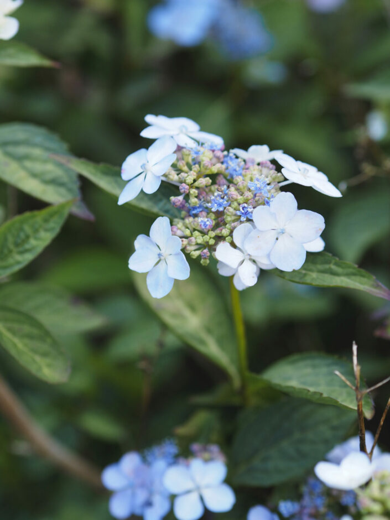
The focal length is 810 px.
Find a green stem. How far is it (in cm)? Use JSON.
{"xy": [240, 339], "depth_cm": 34.3}
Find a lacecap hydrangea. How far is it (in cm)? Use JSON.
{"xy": [219, 206], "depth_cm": 30.0}
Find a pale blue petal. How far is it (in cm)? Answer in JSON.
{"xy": [287, 253], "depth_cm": 29.1}
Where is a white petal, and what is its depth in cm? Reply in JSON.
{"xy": [346, 472], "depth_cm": 28.8}
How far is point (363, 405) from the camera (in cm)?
30.4
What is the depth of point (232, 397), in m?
0.372
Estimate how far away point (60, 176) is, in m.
0.361
